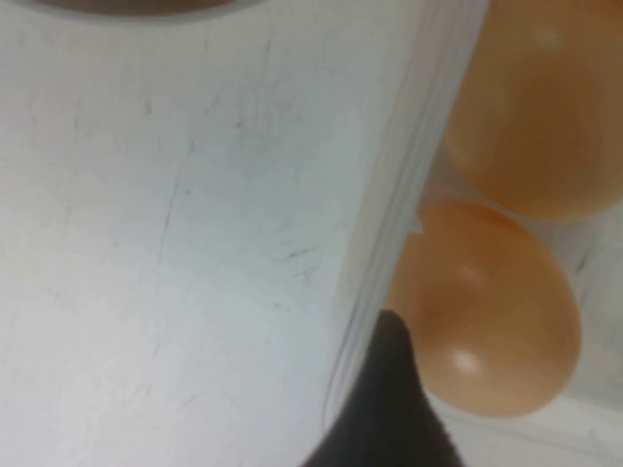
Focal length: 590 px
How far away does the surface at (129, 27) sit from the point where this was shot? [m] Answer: 0.156 metres
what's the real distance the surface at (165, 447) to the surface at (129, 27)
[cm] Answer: 13.0 centimetres
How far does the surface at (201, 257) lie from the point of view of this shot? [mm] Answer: 175 millimetres
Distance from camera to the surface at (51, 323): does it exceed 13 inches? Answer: no
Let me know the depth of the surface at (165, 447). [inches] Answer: 7.6 inches
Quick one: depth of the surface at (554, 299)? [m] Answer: 0.144 metres
